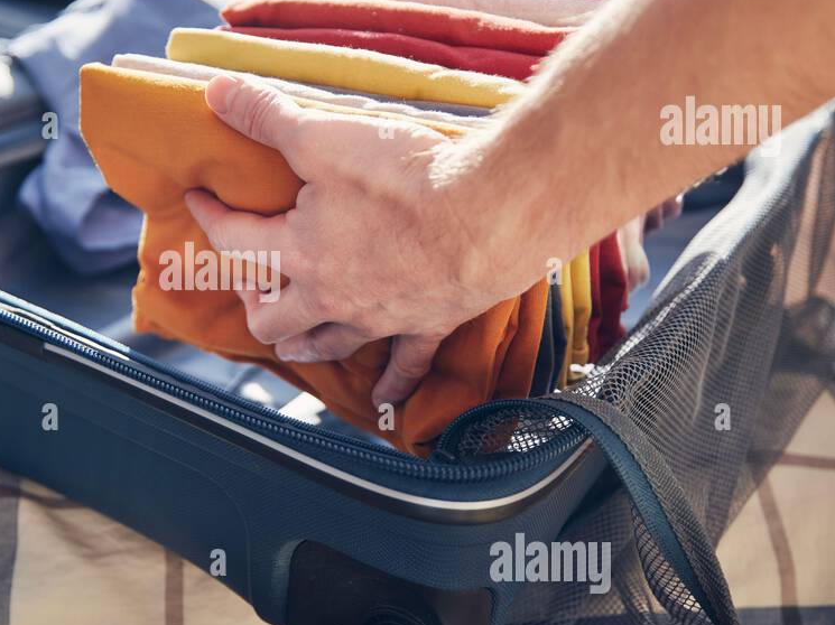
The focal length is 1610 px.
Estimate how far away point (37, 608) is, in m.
0.87
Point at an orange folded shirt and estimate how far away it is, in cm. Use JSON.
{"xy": [259, 178], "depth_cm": 81.5}
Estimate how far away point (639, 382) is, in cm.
76.6
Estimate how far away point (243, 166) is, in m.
0.81
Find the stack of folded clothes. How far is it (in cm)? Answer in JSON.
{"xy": [378, 74], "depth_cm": 83.4}
